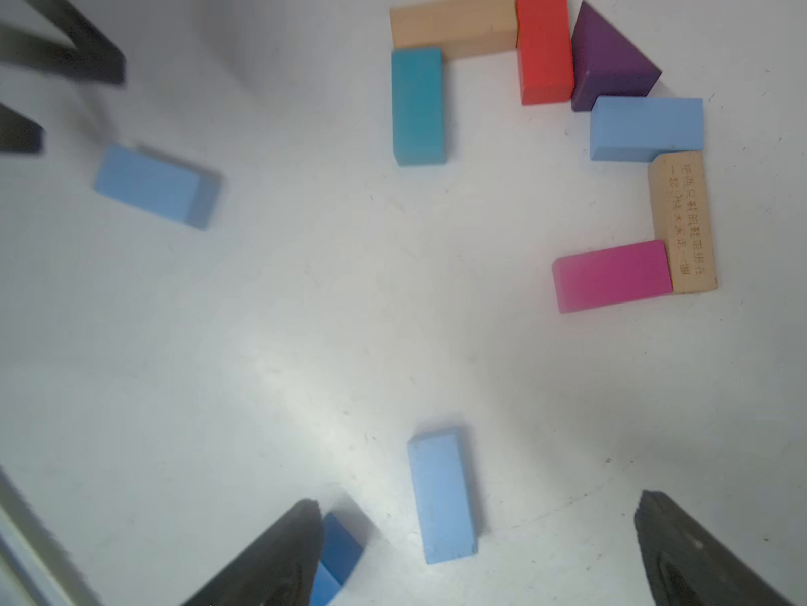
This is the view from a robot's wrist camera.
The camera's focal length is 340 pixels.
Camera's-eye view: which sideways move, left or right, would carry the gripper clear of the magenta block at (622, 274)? left
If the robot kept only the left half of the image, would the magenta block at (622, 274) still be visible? no
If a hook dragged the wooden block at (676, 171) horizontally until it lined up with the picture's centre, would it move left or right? left
